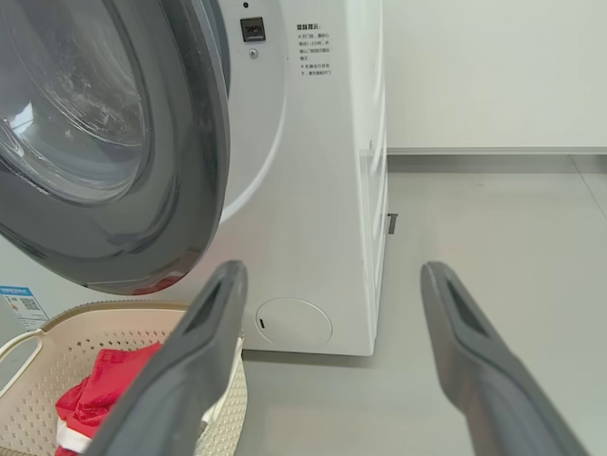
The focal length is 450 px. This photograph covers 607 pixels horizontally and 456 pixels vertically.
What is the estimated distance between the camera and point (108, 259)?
494 mm

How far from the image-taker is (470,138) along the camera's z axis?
1059 millimetres

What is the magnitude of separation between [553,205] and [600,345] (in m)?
0.421

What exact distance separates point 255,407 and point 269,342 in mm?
94

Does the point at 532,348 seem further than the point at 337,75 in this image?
Yes

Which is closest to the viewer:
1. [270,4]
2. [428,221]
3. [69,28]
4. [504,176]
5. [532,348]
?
[270,4]

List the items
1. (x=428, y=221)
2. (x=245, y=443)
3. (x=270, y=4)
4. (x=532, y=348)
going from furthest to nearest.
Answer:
1. (x=428, y=221)
2. (x=532, y=348)
3. (x=245, y=443)
4. (x=270, y=4)

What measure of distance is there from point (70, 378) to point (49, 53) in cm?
41.1

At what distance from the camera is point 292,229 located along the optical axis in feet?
1.741

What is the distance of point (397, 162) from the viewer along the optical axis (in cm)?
124.6

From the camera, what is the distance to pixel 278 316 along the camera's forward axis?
0.615 meters

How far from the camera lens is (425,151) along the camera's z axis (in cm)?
110.5

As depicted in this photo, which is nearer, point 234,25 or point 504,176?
point 234,25

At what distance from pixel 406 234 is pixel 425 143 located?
272 mm

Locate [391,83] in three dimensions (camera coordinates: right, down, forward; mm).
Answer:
(196, -325, 1026)

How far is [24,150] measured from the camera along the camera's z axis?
551 mm

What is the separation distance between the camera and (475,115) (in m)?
1.027

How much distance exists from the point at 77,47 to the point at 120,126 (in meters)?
0.090

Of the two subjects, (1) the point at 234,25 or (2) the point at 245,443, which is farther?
(2) the point at 245,443

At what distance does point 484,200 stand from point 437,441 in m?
0.644

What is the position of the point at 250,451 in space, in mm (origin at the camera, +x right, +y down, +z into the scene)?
(-69, 287, 557)

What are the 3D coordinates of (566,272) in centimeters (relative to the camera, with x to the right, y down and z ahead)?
(47.3, 7.9, 78.4)

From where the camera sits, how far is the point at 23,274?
0.663 meters
